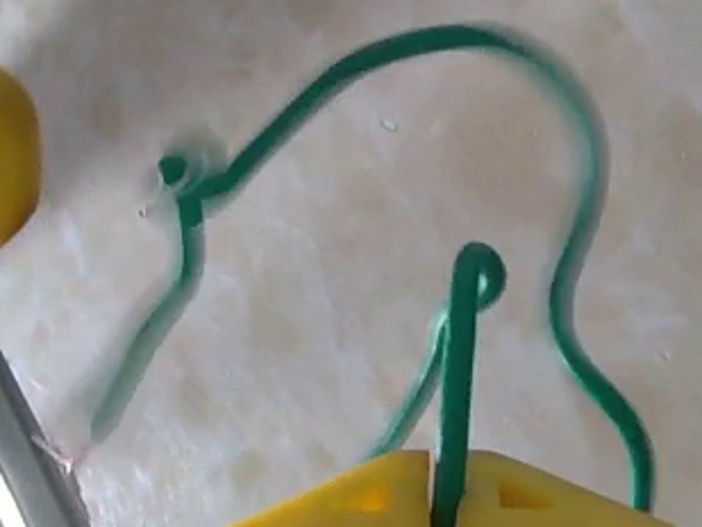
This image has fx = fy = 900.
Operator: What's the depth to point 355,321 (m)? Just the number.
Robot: 0.269
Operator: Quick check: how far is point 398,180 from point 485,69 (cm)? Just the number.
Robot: 4.1
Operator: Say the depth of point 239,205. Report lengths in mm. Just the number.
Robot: 301
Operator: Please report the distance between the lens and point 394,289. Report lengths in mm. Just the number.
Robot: 262
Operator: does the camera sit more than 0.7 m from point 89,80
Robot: No.
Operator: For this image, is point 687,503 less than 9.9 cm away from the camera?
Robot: No.
